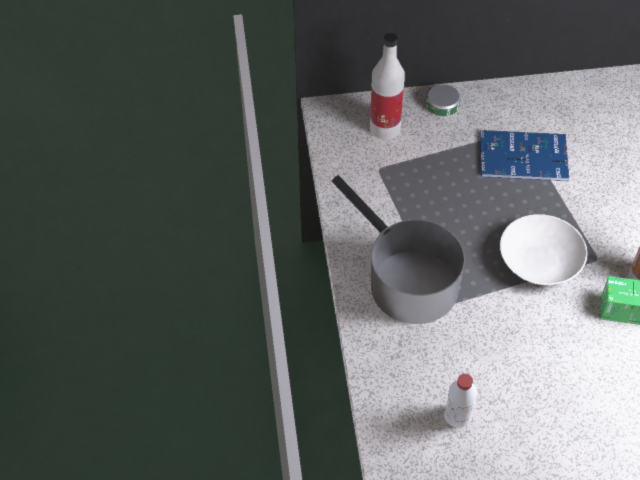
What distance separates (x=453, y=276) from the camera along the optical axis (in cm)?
238.0

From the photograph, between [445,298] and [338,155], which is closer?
[445,298]

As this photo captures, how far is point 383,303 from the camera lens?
2304mm

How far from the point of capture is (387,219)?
8.141 feet

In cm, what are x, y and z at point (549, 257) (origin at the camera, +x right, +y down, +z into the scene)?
(51.6, 3.9, 240.9)

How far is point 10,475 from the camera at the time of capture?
9.111 ft

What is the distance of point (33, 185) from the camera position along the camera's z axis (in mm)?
3351

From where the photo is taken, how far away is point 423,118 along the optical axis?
2.67m

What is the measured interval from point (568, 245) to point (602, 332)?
0.731ft

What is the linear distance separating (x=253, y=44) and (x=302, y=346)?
1.23 m

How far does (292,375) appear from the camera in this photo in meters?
2.94

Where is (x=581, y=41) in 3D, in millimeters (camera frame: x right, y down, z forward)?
(654, -497, 2681)

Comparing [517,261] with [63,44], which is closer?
[517,261]

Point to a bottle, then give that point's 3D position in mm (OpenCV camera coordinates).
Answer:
(460, 401), at (273, 314, 2082)

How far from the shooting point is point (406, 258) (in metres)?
2.41

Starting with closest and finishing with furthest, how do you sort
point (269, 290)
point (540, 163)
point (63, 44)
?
point (269, 290)
point (540, 163)
point (63, 44)

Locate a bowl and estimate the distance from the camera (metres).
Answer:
[543,249], 2.422 metres

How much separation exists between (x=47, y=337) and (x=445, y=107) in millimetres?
1292

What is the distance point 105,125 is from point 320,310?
3.293 ft
